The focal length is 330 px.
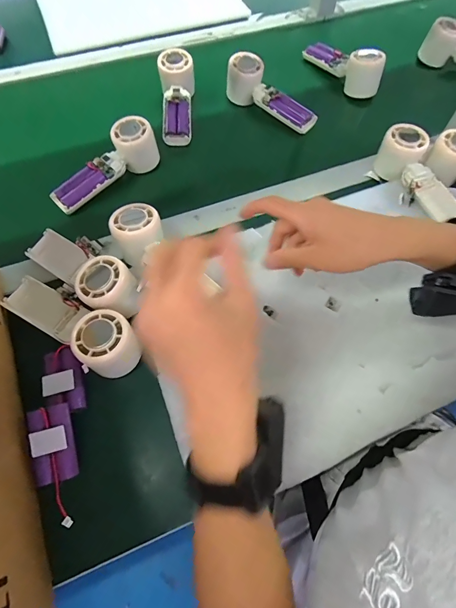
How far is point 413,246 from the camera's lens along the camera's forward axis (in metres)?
0.30

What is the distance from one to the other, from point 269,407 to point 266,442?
27mm

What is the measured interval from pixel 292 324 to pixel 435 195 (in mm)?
276

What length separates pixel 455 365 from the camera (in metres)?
0.35

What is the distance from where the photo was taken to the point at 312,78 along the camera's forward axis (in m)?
0.62

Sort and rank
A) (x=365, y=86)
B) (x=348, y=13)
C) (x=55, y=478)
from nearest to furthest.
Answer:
(x=55, y=478), (x=365, y=86), (x=348, y=13)

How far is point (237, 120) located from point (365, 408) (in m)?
0.58

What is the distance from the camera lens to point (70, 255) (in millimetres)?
402

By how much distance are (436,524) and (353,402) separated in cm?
13.7

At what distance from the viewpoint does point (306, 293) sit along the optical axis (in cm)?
39.3

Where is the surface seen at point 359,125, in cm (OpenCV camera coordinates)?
(23.7, -32.1, 60.0)

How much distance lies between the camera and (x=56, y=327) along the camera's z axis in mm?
353

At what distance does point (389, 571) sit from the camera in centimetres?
20.5

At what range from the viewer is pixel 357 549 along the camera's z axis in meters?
0.25

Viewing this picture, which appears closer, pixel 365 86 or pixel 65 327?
pixel 65 327

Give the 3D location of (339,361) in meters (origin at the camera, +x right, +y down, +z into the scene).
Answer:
(0.116, 0.060, 0.348)

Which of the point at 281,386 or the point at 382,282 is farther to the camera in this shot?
the point at 382,282

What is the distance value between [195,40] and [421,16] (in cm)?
49.2

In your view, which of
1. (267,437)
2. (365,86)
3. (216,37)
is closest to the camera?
(267,437)

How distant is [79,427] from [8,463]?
0.210 ft

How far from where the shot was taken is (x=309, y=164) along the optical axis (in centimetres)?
68.9

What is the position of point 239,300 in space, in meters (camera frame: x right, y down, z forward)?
(0.008, -0.002, 0.222)

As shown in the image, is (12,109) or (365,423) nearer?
(365,423)
